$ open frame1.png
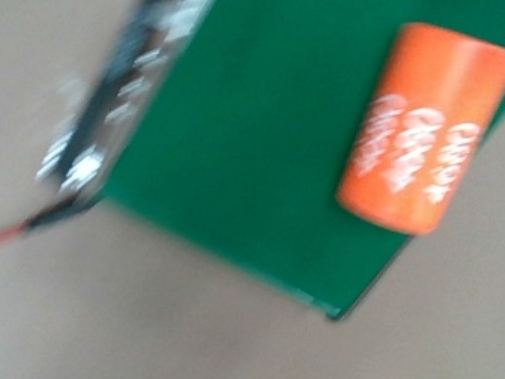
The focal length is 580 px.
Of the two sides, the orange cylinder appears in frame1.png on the right.
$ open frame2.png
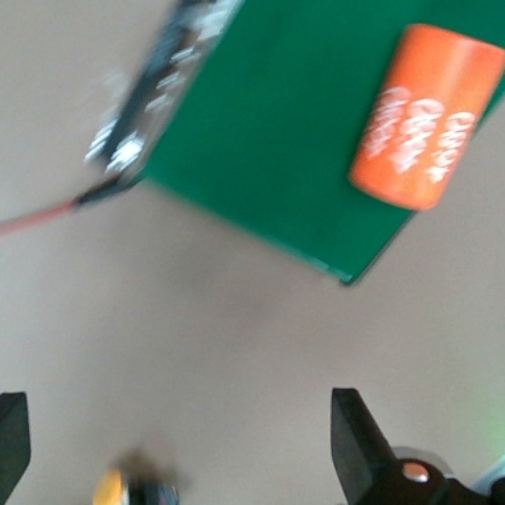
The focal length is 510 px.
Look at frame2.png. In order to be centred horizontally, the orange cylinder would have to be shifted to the left.
